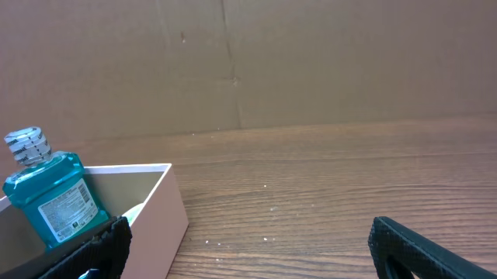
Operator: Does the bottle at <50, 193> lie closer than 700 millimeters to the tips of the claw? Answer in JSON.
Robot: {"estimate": true}
